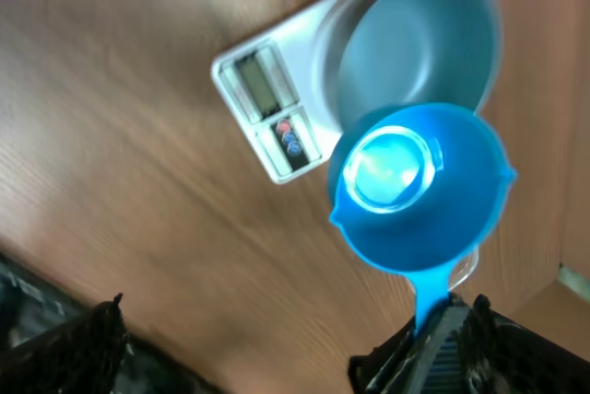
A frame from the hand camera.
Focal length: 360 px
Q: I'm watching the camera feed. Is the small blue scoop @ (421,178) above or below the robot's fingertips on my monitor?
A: above
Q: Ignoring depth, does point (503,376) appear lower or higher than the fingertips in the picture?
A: lower
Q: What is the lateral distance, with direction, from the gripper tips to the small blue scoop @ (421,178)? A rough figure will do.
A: right by 3 inches
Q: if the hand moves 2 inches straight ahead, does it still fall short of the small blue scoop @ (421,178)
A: yes
